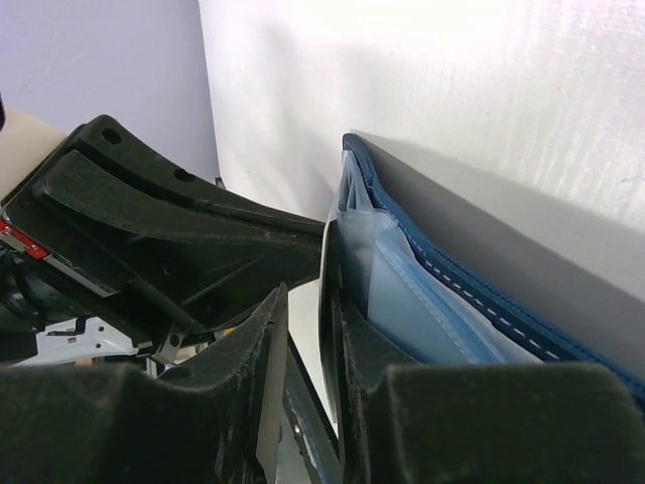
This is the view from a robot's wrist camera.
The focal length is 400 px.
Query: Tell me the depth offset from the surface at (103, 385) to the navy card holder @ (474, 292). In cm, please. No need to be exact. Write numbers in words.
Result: Six centimetres
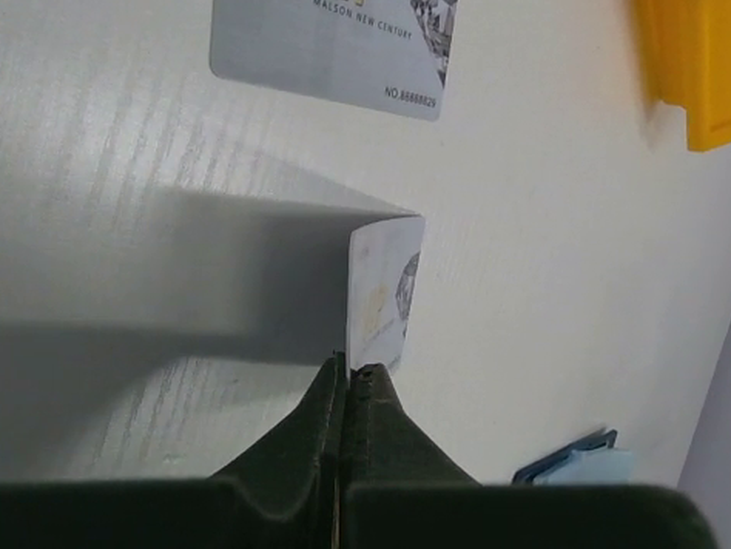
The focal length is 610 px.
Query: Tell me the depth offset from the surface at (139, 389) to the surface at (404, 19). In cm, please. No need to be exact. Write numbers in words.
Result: Four centimetres
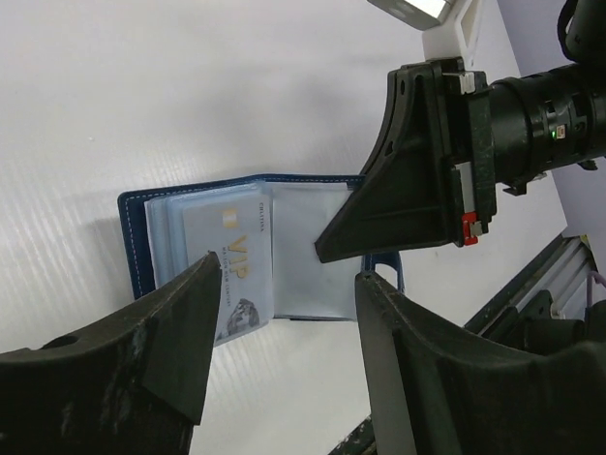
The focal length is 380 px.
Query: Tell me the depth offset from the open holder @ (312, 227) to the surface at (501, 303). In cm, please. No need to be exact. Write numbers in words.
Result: Twenty-three centimetres
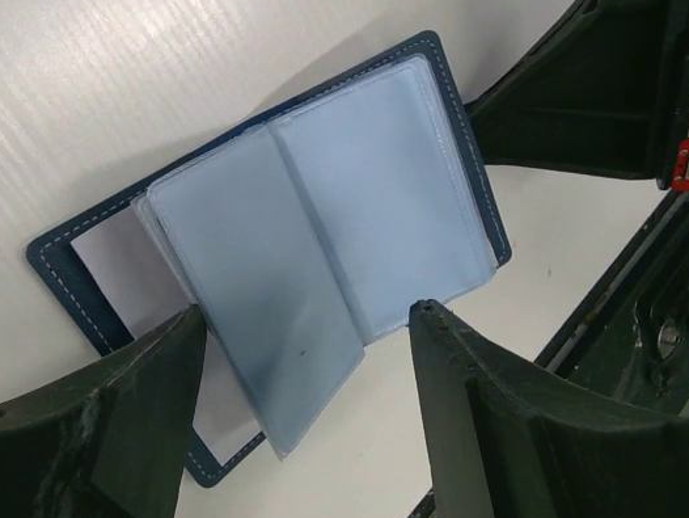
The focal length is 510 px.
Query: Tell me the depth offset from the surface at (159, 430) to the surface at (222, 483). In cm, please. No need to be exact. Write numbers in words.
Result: Eight centimetres
